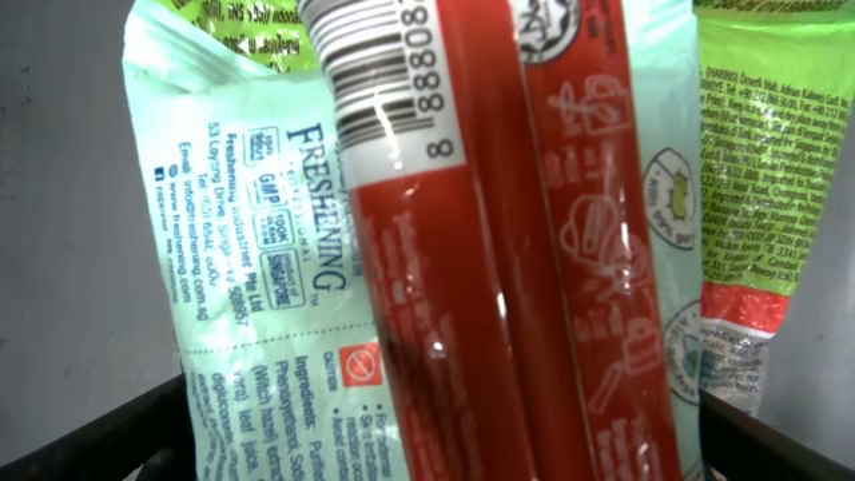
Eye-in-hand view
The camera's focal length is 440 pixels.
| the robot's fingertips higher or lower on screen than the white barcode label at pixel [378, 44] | lower |
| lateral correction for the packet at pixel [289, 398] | left by 1.8 cm |
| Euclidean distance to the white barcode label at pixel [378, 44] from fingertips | 7.2 cm |
